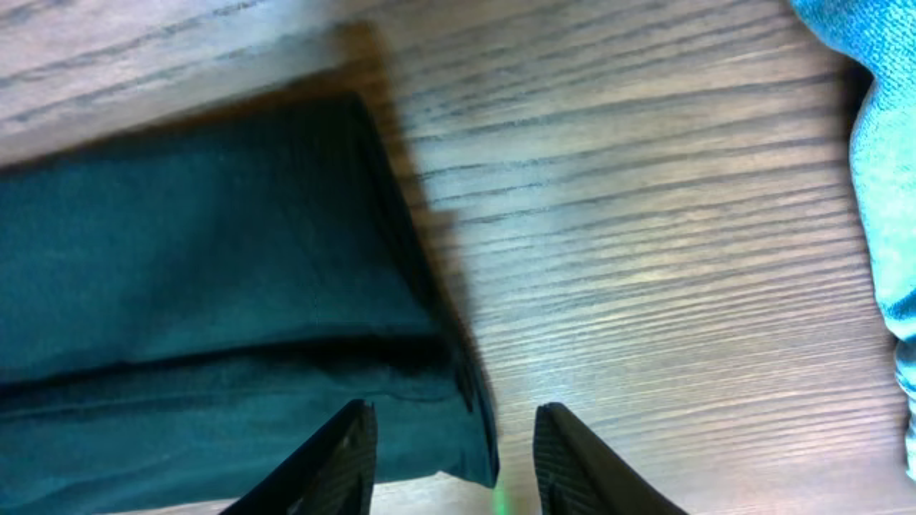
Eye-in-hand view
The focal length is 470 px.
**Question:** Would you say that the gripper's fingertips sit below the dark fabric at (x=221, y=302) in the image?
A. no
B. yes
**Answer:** B.

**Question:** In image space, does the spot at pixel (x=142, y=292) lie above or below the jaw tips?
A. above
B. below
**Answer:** A.

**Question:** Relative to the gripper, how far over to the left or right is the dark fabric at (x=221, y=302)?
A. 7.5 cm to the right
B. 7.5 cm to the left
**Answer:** B.

